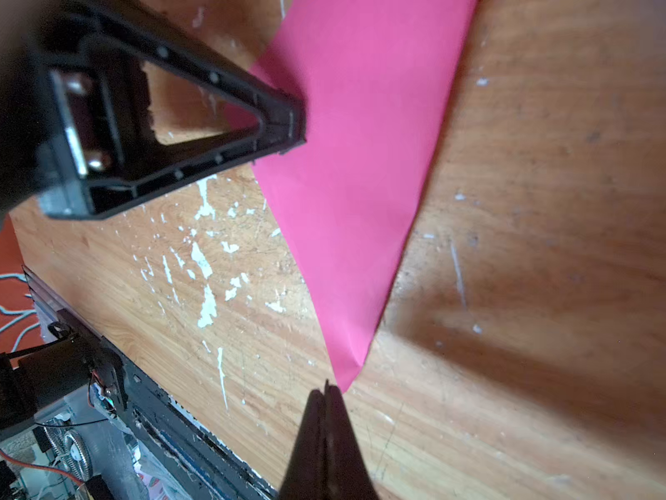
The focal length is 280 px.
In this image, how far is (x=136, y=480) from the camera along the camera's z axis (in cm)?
42.4

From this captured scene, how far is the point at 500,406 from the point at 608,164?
0.255ft

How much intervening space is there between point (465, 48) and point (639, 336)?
8.7cm

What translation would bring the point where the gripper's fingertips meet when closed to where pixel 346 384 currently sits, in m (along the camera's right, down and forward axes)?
(0.008, 0.012, 0.041)

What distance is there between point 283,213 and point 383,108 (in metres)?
0.062

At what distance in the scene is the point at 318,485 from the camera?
2.40 inches

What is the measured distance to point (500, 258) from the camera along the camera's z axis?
0.295 feet

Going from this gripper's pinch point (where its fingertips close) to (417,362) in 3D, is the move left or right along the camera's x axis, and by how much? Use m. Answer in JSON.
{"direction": "right", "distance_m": 0.036}

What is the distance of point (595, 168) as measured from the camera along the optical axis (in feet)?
0.240

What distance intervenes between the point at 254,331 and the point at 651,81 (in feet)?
0.580

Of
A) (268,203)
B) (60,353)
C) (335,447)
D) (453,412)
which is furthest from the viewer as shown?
(60,353)

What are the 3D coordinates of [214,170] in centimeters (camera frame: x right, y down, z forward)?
(-4.6, -2.9, 10.8)

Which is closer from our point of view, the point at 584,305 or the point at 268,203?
the point at 584,305

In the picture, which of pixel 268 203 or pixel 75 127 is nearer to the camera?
pixel 75 127

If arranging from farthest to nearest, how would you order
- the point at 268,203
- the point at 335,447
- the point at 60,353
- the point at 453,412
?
1. the point at 60,353
2. the point at 268,203
3. the point at 453,412
4. the point at 335,447

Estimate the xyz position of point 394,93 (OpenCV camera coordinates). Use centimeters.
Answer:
(2.0, -4.8, 9.2)

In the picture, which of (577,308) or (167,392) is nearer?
(577,308)

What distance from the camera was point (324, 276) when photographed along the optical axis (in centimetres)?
12.8

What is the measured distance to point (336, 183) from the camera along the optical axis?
4.43 inches

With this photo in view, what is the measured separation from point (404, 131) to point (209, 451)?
0.956ft

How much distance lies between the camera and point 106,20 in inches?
3.00

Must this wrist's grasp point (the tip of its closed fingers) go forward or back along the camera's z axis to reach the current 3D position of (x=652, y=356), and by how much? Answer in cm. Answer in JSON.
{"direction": "back", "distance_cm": 1.9}

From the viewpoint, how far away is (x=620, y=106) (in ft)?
0.224

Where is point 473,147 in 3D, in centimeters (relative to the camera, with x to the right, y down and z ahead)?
(4.3, -2.9, 8.6)

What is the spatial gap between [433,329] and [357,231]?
0.148ft

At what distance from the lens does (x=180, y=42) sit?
87 mm

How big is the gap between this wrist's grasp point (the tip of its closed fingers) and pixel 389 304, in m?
0.042
